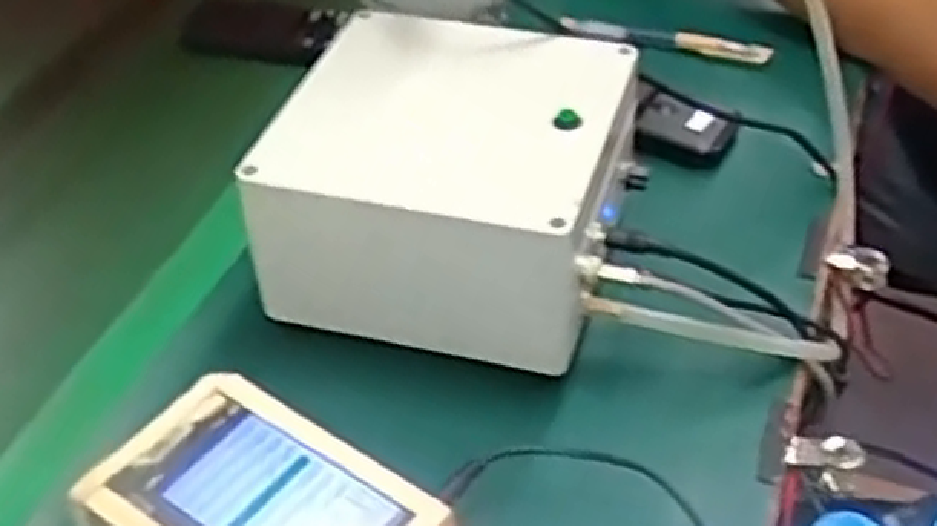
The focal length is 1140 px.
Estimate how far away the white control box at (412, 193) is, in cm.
59.2
